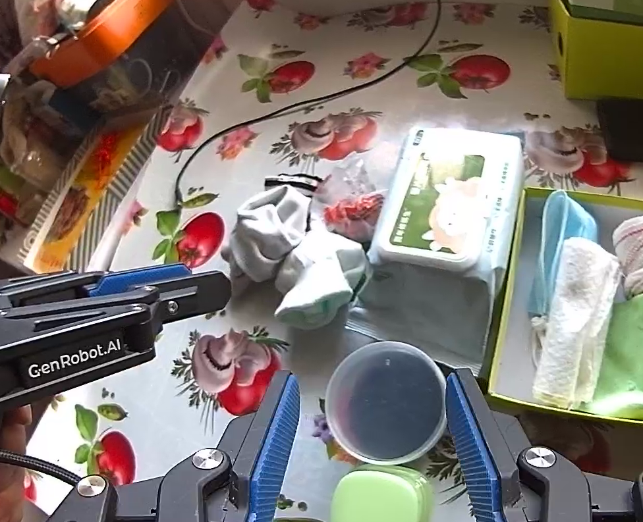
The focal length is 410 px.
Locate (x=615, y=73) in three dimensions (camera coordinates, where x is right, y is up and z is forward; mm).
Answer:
(264, 180, 273)

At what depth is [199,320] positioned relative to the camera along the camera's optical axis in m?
0.371

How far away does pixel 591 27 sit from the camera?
0.246m

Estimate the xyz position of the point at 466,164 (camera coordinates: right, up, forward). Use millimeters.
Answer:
(96, 65, 254)

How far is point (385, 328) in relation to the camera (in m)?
0.262

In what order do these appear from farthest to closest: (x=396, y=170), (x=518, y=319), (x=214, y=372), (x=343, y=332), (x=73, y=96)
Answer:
(x=73, y=96) > (x=214, y=372) > (x=343, y=332) > (x=396, y=170) > (x=518, y=319)

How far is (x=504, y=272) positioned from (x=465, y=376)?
0.460 ft

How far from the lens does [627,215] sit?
0.226m

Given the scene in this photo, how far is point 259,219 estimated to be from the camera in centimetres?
32.8

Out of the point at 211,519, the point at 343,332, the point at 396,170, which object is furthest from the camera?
the point at 343,332

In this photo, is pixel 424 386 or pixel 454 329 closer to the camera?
pixel 424 386

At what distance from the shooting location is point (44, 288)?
0.530ft

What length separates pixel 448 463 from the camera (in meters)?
0.231

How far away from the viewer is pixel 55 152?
2.195 feet

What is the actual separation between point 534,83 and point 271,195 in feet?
0.952

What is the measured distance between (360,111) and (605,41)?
26.4 cm

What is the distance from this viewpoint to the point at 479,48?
1.321 feet

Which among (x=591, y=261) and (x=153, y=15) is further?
(x=153, y=15)

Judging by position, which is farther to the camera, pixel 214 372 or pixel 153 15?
pixel 153 15

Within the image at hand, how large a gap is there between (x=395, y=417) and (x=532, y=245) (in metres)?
0.158

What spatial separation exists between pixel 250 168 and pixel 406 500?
1.201 feet

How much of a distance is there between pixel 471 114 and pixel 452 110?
20 mm

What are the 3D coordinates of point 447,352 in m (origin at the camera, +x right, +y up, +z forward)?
(0.078, -0.057, 0.241)
